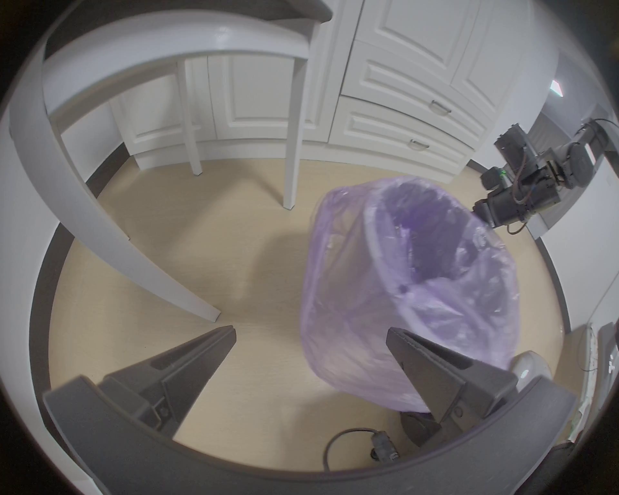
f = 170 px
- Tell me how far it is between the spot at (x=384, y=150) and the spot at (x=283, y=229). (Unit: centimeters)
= 54.4
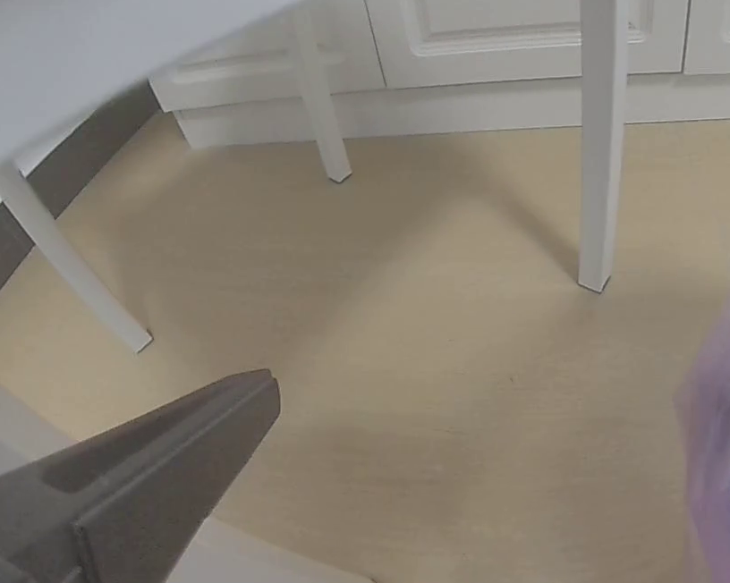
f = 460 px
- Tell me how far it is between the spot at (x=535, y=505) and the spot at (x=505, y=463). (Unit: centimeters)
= 3.9
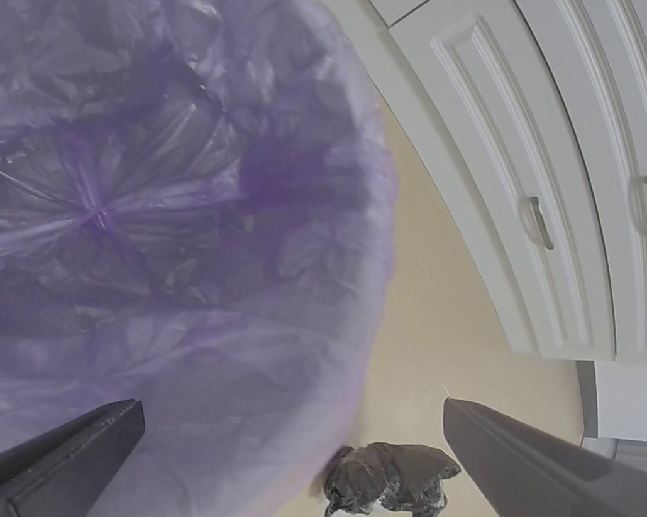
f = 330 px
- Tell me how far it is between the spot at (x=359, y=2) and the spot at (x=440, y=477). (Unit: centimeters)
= 63.1
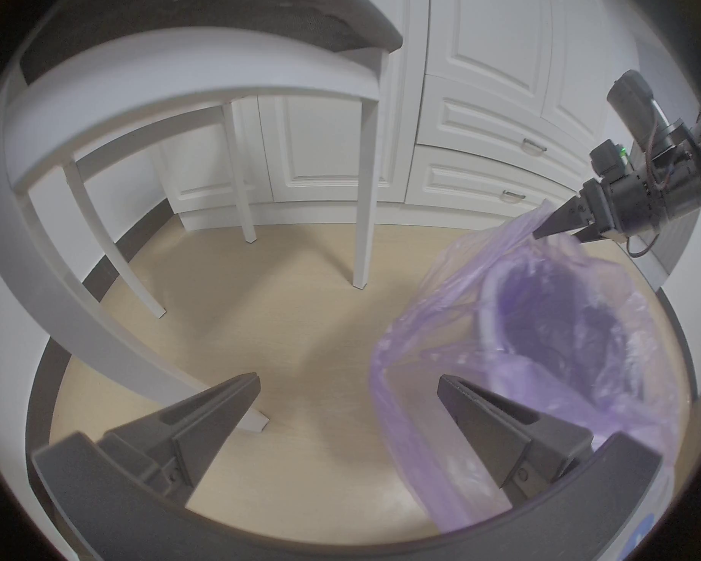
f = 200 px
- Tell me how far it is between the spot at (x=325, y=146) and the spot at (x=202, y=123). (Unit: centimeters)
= 35.5
